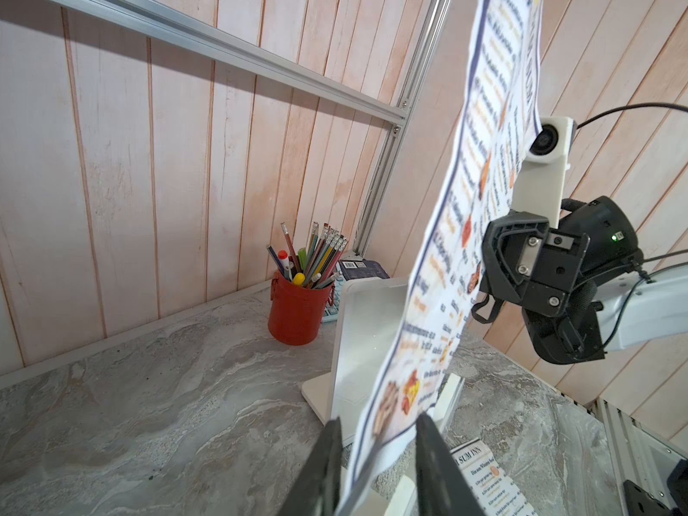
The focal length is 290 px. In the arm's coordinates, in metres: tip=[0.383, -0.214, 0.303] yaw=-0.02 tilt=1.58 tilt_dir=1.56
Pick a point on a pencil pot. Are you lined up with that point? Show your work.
Pencil pot: pixel (295, 308)
Where the gripper would land if it went straight down: (379, 427)
Error right in the image ≈ -0.077 m
Error up in the image ≈ 0.321 m
Image right, in the arm's axes = (cos(yaw), sin(yaw)) = (cos(-0.02), sin(-0.02)) = (1.000, -0.020)
Image up, in the arm's axes = (-sin(yaw), cos(yaw)) = (0.020, 1.000)
Move = error right × image right + error up × image up = -0.077 × (1.000, -0.020) + 0.321 × (0.020, 1.000) = (-0.071, 0.323) m
New position = tip + move = (0.383, -0.214) + (-0.071, 0.323) = (0.312, 0.109) m
Length of the move = √((-0.071)² + 0.323²) = 0.331 m
Lined up (within 0.02 m)? 0.331 ≥ 0.02, so no
